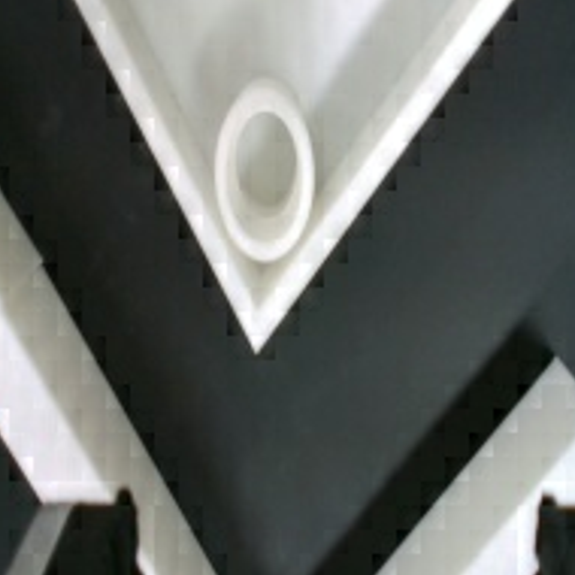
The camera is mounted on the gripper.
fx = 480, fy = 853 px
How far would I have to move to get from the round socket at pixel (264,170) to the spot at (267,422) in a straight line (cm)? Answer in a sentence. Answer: The distance from the round socket at pixel (264,170) to the spot at (267,422) is 6 cm.
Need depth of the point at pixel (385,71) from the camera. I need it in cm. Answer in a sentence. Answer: From the viewpoint of this photo, the point at pixel (385,71) is 18 cm away.
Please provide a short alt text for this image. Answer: A white ring rests within the corner of a white angular piece over a dark surface.
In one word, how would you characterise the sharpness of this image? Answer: Blurry.
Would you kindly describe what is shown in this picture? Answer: The picture shows a white, pointed corner piece with a white ring inside it, above a dark surface with further white angled edges below and black gripper tips at the bottom.
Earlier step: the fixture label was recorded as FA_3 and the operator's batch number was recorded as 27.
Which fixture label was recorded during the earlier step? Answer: The recorded fixture label was FA_3.
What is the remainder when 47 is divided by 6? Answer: The remainder when 47 is divided by 6 is 5.
